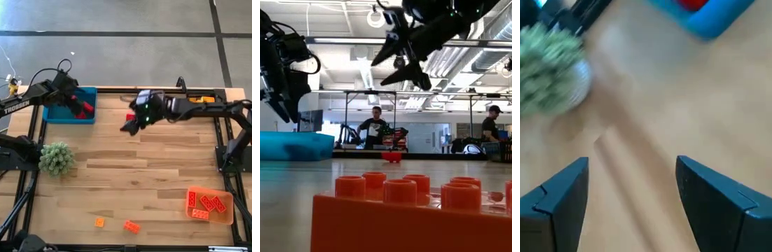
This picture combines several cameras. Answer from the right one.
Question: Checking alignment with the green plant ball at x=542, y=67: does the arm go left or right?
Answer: left

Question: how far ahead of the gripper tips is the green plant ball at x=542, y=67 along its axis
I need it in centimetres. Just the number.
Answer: 23.6

